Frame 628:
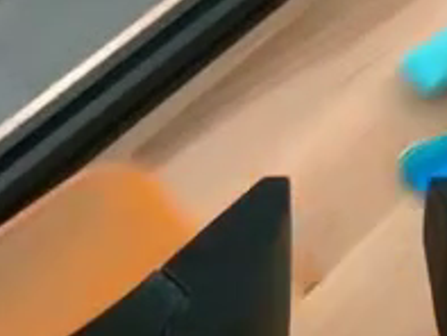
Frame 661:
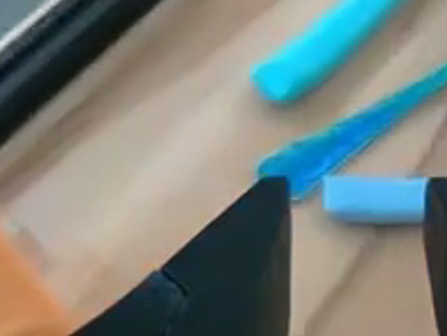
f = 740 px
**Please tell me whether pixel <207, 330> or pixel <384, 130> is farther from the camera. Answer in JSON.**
{"answer": "pixel <384, 130>"}

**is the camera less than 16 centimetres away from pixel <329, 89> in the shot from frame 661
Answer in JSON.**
{"answer": false}

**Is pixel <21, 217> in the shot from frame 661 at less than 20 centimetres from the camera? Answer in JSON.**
{"answer": false}

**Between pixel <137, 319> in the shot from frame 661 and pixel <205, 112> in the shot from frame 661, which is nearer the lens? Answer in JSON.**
{"answer": "pixel <137, 319> in the shot from frame 661"}

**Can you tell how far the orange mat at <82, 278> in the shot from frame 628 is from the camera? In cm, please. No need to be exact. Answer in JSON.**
{"answer_cm": 22}

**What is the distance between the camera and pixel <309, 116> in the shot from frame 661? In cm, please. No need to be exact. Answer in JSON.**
{"answer_cm": 28}

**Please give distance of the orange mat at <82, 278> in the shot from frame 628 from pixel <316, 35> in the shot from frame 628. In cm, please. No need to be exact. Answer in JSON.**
{"answer_cm": 14}

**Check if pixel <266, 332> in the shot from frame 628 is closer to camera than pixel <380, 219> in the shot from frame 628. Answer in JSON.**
{"answer": true}

